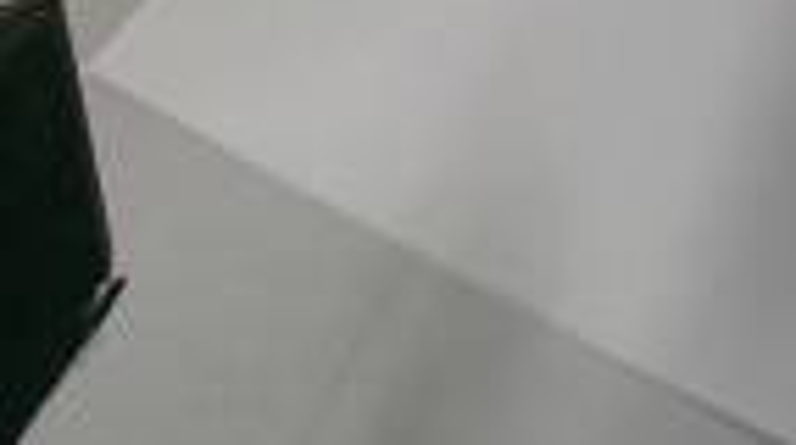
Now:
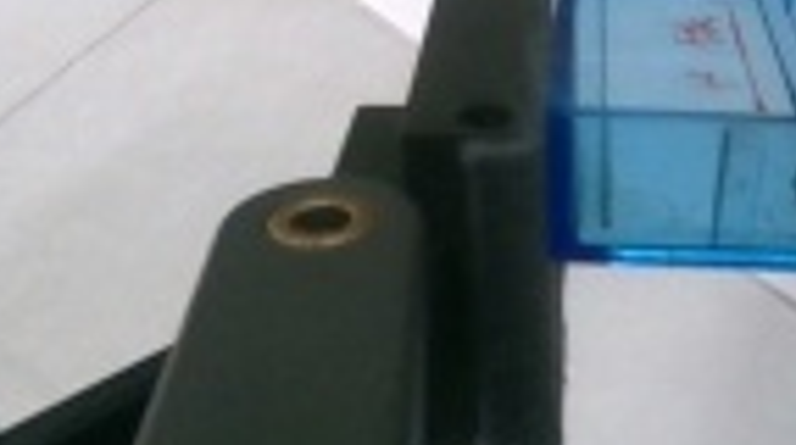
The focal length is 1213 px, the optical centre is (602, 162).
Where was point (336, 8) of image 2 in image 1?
hidden
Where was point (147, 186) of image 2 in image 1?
out of view
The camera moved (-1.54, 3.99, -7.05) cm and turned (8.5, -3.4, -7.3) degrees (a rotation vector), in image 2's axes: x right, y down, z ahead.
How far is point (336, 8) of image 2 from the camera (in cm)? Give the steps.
Same point in image 1: hidden, so can't triangulate
Depth by eye ≈ 26.5 cm
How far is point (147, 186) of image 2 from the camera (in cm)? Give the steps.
Same point in image 1: out of view, so can't triangulate
Depth by eye ≈ 23.0 cm
